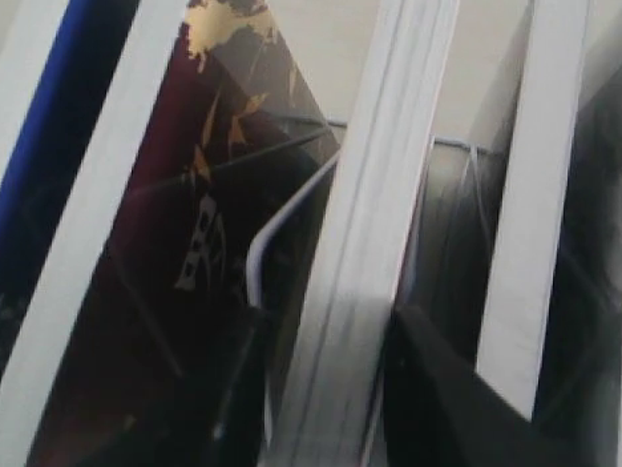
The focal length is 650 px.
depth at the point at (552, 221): 4.5 inches
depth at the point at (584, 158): 6.2 inches
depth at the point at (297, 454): 4.3 inches
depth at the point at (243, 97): 7.3 inches
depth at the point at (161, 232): 6.1 inches
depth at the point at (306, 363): 4.4 inches
